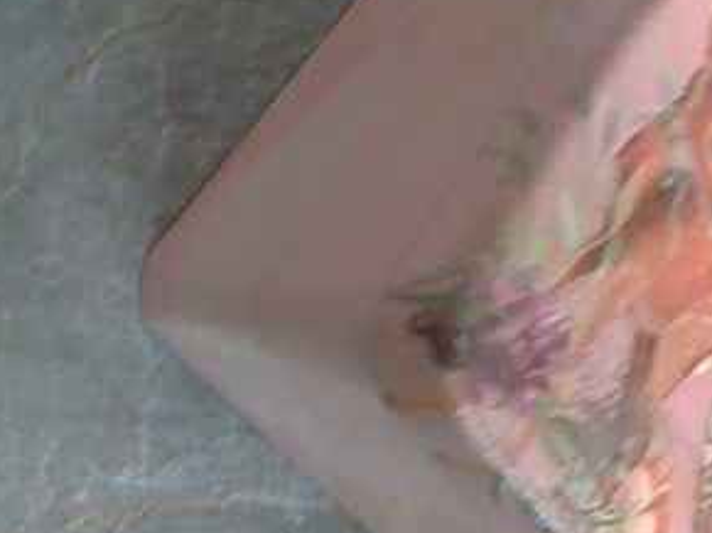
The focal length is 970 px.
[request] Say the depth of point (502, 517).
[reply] 5.7 inches, roughly.
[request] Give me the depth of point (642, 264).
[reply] That's 5.8 inches.
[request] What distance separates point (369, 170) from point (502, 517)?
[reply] Looks like 2.3 inches.
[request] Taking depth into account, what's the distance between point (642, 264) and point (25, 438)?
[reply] Roughly 4.4 inches in a straight line.
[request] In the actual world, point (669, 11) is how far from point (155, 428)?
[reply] Roughly 4.8 inches.
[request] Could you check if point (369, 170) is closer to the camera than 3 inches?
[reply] no
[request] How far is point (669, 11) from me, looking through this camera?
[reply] About 5.8 inches.
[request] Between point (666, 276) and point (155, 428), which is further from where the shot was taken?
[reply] The farther one is point (155, 428).
